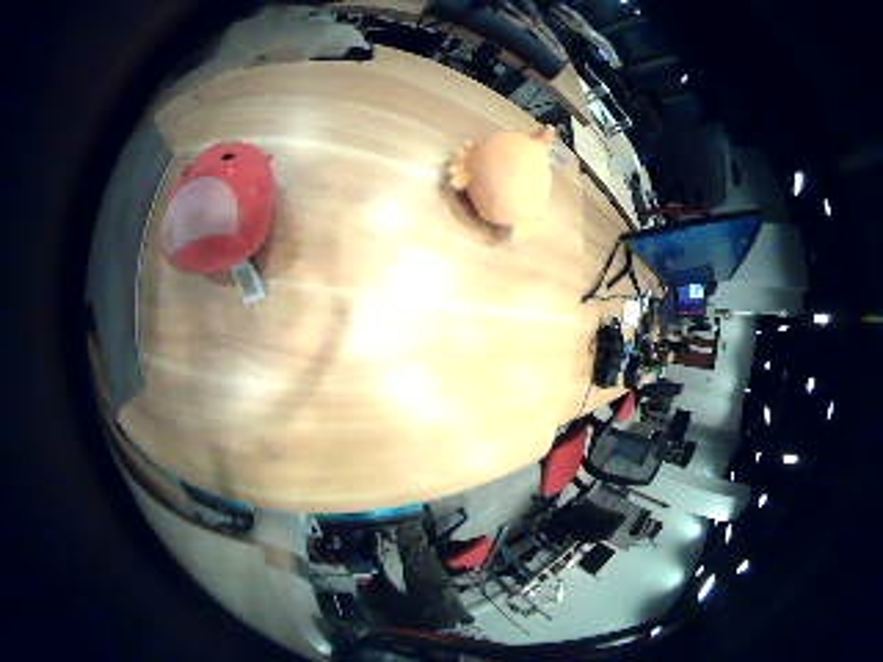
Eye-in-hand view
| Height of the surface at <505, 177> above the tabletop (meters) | 0.075 |
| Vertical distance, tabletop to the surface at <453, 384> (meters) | 0.000 |
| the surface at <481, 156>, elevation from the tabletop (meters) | 0.060 |
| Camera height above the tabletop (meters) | 0.231 |
